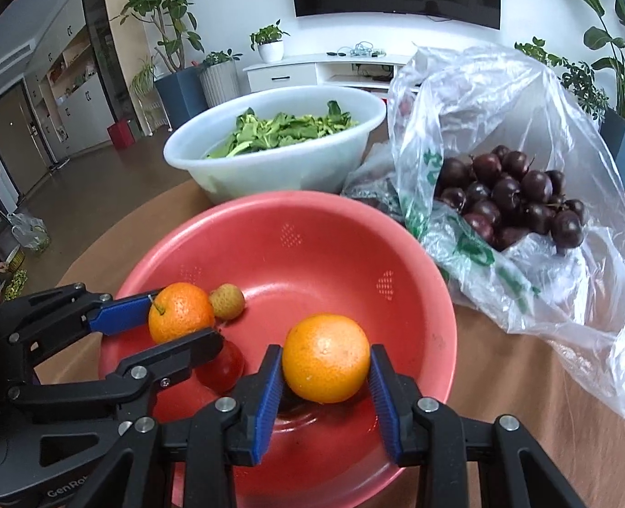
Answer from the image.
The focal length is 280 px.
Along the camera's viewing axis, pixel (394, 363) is 0.130 m out.
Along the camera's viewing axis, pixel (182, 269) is 0.187 m out.
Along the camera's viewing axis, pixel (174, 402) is 0.129 m out.
